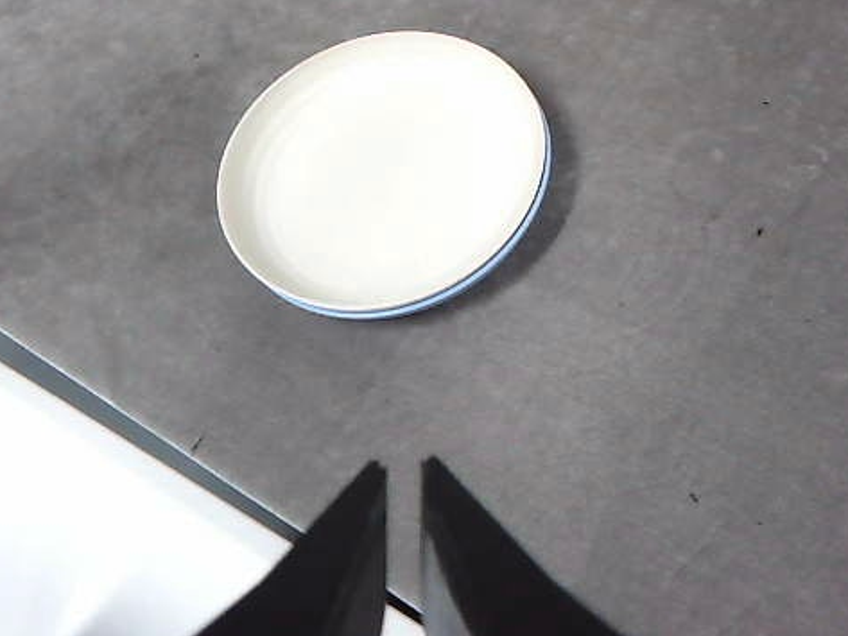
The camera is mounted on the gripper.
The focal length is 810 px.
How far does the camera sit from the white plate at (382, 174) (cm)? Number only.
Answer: 50.8
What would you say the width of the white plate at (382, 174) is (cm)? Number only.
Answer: 19.9
